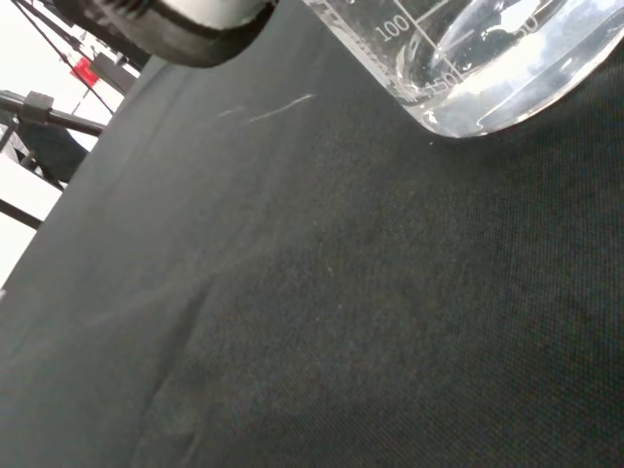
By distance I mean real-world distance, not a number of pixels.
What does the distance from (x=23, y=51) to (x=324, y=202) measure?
4.570m

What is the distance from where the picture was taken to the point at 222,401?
0.169 m

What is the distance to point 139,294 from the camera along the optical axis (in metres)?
0.277

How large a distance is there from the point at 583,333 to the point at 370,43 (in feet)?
0.263

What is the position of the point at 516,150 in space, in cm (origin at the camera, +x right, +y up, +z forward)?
(4.7, 2.0, 13.9)

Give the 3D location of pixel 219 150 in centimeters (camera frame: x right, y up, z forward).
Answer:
(-5.1, 4.5, 31.8)

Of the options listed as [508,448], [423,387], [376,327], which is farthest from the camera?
[376,327]

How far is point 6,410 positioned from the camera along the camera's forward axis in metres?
0.327

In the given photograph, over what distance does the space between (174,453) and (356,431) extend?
0.072 metres

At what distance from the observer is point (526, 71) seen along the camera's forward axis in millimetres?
134

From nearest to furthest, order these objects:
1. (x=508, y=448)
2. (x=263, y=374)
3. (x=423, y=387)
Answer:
1. (x=508, y=448)
2. (x=423, y=387)
3. (x=263, y=374)

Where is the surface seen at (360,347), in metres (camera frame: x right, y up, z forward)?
(0.011, -0.026, 0.139)

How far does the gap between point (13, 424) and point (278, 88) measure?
217 mm

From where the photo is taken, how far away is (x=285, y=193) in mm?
222

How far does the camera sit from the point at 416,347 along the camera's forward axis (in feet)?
0.411

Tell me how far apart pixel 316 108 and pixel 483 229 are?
13.3 cm

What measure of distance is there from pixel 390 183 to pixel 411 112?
23mm

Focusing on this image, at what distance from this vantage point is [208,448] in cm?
16.1

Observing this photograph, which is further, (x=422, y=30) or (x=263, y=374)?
(x=263, y=374)

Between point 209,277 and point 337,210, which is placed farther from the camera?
point 209,277

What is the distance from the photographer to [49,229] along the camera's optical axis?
0.588 meters

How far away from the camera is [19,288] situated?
52.3 centimetres

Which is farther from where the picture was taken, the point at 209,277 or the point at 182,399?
the point at 209,277
